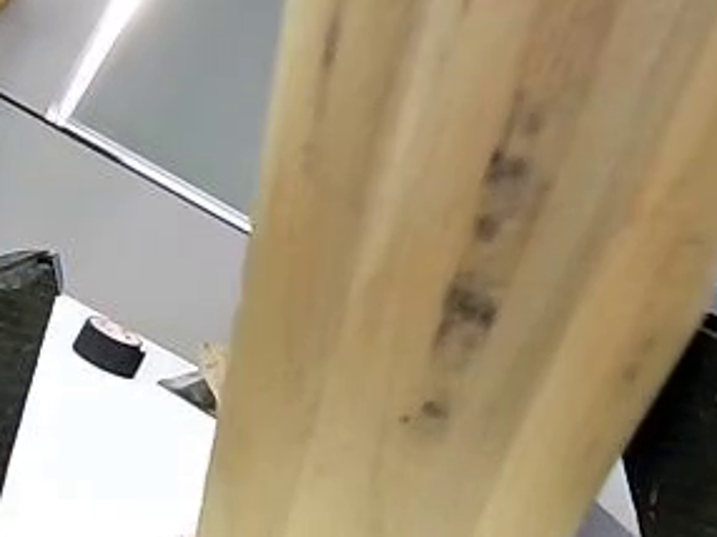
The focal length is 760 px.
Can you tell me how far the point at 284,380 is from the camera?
0.075 m

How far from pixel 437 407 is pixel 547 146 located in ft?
0.087

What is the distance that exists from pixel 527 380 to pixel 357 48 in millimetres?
33

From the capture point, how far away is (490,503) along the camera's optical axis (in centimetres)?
7.6

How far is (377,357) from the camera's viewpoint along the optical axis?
69 mm

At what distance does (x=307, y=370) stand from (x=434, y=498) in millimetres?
18

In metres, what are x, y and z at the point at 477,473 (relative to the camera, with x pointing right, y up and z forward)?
(0.011, -0.019, 0.074)

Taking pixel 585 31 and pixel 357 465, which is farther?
pixel 357 465

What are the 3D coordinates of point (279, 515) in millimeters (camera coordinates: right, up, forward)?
(-9, -26, 83)

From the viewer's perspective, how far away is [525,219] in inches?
2.40

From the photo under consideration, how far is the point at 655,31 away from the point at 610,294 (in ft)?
0.073

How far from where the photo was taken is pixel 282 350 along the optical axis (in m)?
0.073

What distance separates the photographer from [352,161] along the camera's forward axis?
0.204ft

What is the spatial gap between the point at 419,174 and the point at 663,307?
24 millimetres

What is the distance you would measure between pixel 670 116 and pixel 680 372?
3.1cm

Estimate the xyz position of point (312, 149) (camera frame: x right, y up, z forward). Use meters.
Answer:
(-0.004, 0.010, 0.063)

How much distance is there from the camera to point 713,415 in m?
0.072

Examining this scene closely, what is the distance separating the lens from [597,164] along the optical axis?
0.191 ft

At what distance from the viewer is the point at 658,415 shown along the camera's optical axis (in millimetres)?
81

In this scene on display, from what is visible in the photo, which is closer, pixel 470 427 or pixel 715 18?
pixel 715 18

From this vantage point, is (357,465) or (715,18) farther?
(357,465)
